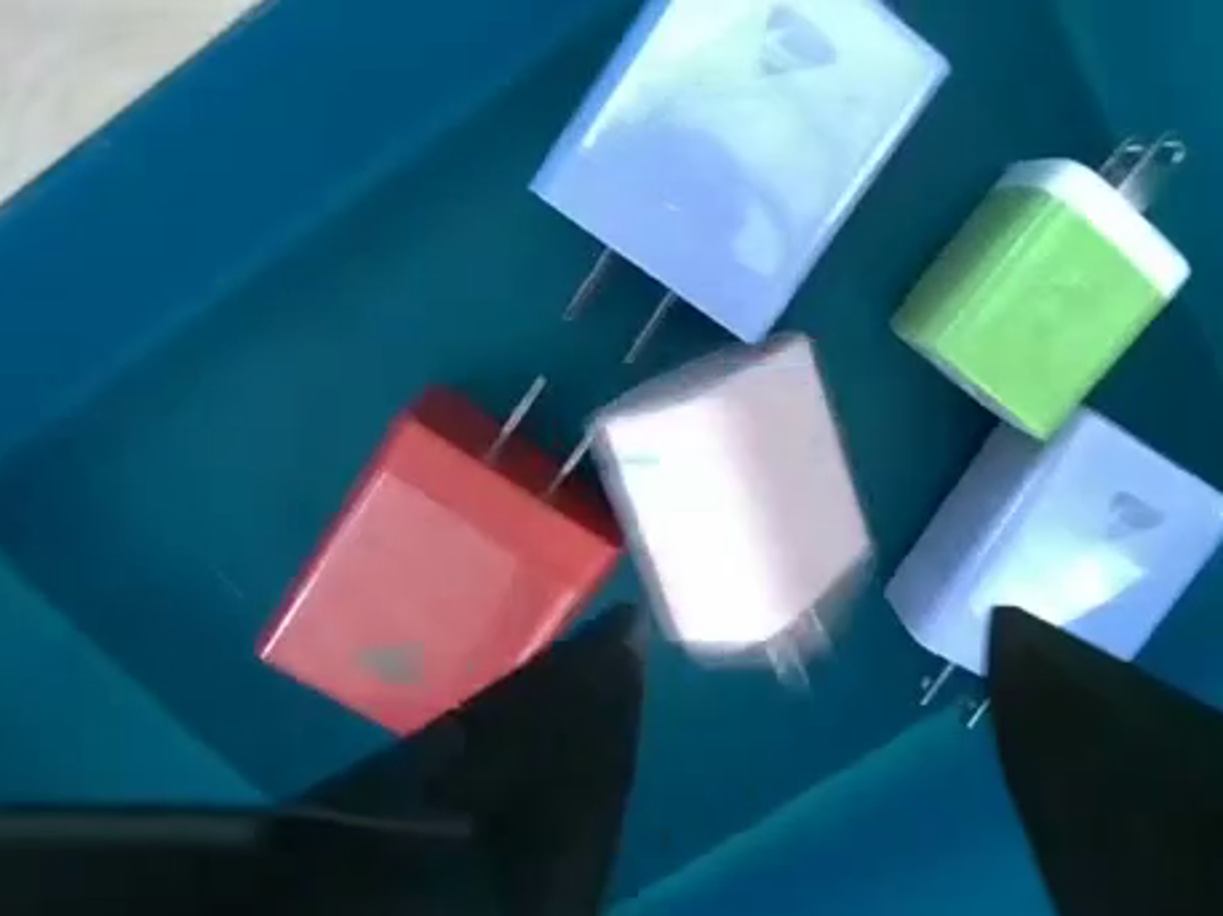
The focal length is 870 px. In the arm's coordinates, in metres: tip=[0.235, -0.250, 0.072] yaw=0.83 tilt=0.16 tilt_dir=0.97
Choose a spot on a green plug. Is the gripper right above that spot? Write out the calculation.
Green plug: pixel (1058, 271)
Where the gripper would land: (752, 523)
Error right in the picture ≈ 0.056 m
Error up in the picture ≈ 0.041 m
Picture right, in the arm's axes = (cos(yaw), sin(yaw)) = (cos(0.83), sin(0.83)) = (0.675, 0.738)
Picture up, in the arm's axes = (-sin(yaw), cos(yaw)) = (-0.738, 0.675)
Move = error right * picture right + error up * picture up = 0.056 * (0.675, 0.738) + 0.041 * (-0.738, 0.675) = (0.008, 0.069) m
New position = tip + move = (0.235, -0.250) + (0.008, 0.069) = (0.243, -0.181) m
Length of the move = sqrt(0.008^2 + 0.069^2) = 0.069 m
Lined up (within 0.02 m)? 0.069 >= 0.02, so no
